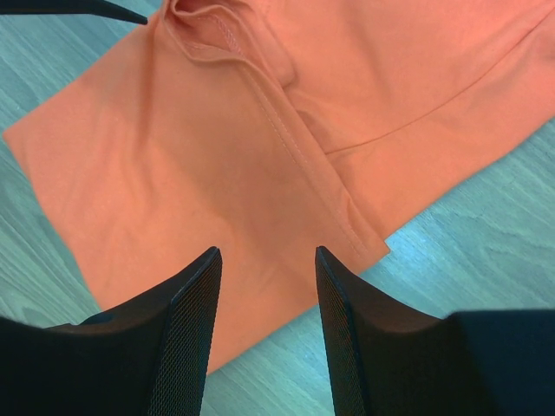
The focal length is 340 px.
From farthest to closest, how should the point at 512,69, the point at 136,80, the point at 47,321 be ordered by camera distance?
the point at 47,321, the point at 136,80, the point at 512,69

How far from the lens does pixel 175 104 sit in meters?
0.249

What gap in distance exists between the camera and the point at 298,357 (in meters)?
0.246

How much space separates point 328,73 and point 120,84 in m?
0.152

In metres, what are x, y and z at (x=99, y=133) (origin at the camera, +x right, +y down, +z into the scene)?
(-0.136, -0.058, 0.257)

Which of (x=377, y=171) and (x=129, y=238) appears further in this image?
(x=129, y=238)

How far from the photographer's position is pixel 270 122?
8.43 inches

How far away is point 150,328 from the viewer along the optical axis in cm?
7.1

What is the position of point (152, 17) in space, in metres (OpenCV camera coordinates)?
(-0.091, -0.139, 0.244)

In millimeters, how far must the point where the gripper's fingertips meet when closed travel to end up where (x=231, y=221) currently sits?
94

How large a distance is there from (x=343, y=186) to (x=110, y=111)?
18.1cm

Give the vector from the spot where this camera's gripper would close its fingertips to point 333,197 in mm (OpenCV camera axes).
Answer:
(40, -28, 71)

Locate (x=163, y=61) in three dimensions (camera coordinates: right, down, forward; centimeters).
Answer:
(-8.4, -10.8, 24.6)

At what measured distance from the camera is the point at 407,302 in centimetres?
23.4

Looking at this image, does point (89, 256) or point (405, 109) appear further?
point (89, 256)

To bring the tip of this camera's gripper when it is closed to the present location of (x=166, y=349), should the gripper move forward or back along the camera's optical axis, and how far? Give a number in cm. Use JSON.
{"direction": "back", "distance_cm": 6.9}

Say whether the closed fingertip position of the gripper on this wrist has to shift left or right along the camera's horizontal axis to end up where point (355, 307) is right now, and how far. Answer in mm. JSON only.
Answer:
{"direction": "right", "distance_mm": 24}

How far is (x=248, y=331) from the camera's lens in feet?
0.809

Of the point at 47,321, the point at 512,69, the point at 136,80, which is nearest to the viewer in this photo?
the point at 512,69

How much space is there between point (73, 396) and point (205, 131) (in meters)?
0.211

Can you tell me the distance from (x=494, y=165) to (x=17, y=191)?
354 millimetres

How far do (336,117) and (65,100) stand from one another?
0.205 meters

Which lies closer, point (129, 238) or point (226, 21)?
point (226, 21)

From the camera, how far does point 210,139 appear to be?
0.243m

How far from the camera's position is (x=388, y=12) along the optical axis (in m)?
0.219

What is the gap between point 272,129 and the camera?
0.214 m

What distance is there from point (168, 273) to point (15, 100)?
0.186m
